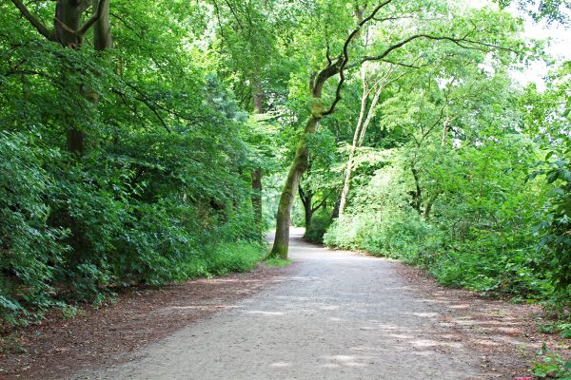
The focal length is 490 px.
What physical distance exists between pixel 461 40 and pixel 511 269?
35.8 feet

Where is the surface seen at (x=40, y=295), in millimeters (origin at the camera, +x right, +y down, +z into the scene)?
(-3551, 1538, 7086)

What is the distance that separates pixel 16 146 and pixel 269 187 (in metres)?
33.3

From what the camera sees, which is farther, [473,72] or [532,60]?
[473,72]

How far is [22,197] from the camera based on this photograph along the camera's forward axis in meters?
5.84

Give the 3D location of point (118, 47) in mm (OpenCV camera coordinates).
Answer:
(-4929, -4198, 14430)

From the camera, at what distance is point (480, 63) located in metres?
24.6

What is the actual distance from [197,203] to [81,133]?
4.91m

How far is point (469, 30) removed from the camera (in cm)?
1767

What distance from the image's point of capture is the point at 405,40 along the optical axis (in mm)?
18547

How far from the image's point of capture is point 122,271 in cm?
998

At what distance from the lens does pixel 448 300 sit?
10250 millimetres

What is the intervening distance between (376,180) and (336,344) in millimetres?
20927

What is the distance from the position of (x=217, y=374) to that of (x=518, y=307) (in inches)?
254

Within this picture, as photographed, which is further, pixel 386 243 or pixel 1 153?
pixel 386 243

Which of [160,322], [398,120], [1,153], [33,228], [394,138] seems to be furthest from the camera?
[394,138]

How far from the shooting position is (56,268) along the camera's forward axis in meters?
8.05

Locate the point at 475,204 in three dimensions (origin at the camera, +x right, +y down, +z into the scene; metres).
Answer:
(4.91, 0.38, 12.65)

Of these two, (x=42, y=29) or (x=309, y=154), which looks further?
(x=309, y=154)

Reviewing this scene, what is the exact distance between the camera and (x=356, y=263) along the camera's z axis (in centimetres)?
1969

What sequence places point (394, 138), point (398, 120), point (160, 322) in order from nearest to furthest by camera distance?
1. point (160, 322)
2. point (398, 120)
3. point (394, 138)

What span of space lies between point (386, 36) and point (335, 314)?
16.8 meters

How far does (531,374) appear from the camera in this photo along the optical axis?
16.6ft
